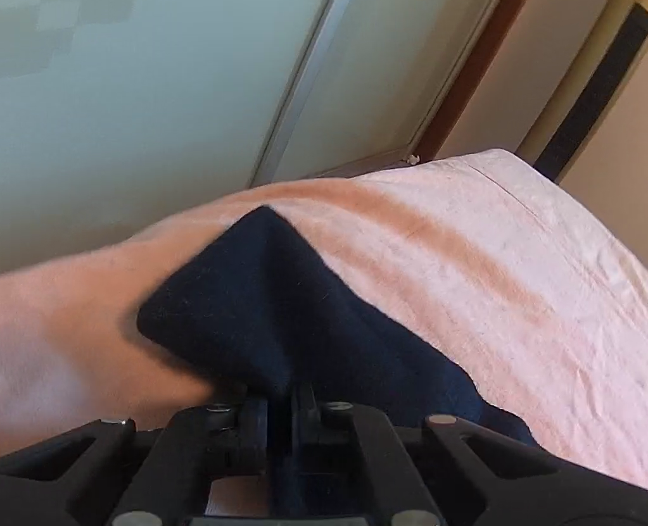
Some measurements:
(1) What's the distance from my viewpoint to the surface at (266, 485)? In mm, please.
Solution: Roughly 122 mm
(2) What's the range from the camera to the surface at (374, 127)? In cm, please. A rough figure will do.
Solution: Roughly 103 cm
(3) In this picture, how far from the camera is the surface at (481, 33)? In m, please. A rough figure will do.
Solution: Roughly 1.12 m
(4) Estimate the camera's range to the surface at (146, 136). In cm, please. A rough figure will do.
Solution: Roughly 48 cm
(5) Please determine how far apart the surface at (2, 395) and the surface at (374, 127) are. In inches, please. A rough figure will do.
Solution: Roughly 39 in
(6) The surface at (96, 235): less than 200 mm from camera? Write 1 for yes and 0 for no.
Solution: 0
